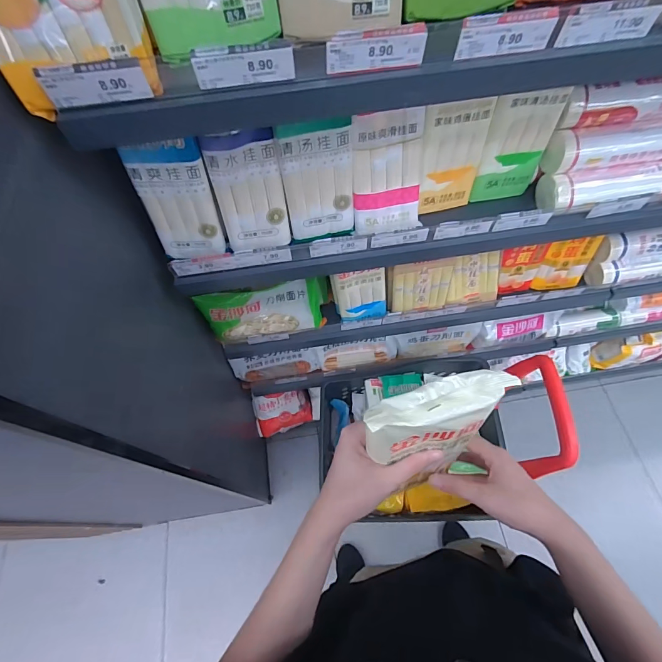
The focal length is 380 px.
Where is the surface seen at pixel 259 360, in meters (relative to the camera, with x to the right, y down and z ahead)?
(-0.213, 0.088, 1.132)

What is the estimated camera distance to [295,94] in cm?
50.1

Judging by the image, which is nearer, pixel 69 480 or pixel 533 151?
pixel 533 151

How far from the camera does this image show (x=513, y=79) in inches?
22.09

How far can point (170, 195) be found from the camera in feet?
1.912

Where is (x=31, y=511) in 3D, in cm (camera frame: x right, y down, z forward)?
(-100.3, 60.4, 127.7)

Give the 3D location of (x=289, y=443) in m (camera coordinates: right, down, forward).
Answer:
(-0.171, 0.469, 1.587)

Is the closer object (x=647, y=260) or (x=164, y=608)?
(x=647, y=260)

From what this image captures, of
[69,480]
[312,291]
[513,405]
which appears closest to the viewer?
[312,291]

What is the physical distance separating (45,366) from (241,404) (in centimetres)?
85.8

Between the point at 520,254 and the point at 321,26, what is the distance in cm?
66.2

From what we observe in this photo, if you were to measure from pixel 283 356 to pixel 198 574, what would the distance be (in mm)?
999

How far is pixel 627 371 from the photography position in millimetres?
1528

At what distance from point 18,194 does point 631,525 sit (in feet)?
6.938

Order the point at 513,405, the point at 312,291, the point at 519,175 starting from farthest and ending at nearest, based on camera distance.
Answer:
1. the point at 513,405
2. the point at 312,291
3. the point at 519,175

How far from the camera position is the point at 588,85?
59.2 cm

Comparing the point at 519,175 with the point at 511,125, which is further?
the point at 519,175

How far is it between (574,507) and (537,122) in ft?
5.634

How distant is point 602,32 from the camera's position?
0.417m

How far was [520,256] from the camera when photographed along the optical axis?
2.931ft

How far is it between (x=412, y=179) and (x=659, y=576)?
179.6 cm

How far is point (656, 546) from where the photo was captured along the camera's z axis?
1.454 m

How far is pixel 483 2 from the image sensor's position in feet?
1.496
